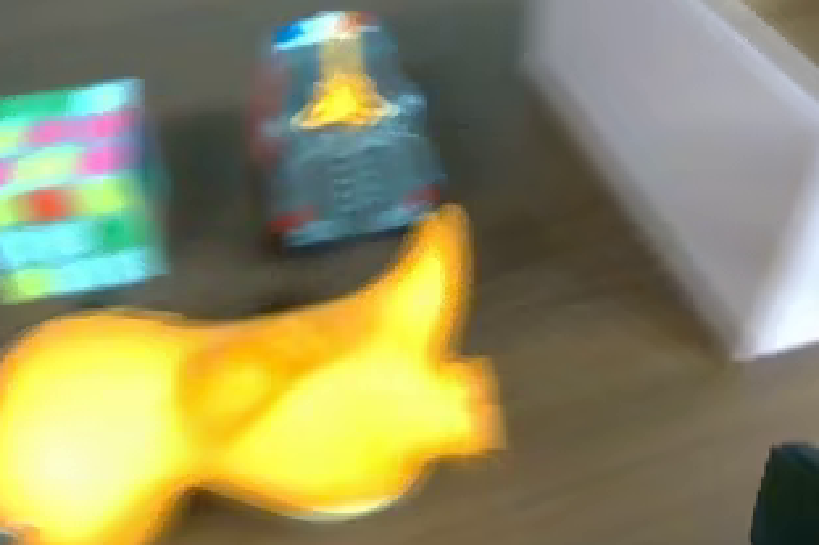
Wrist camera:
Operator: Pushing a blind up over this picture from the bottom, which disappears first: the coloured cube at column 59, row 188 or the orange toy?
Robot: the orange toy
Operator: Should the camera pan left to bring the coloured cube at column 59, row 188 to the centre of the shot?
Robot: yes
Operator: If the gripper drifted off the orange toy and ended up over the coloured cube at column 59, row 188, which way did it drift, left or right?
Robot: left
